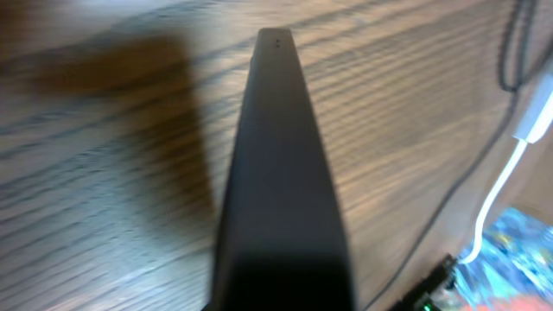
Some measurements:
> depth of pixel (495, 159)
(in mm) Format: JSON
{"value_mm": 451}
> depth of pixel (473, 49)
(in mm) Format: JSON
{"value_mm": 235}
> depth of pixel (75, 133)
(in mm) Format: JSON
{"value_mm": 93}
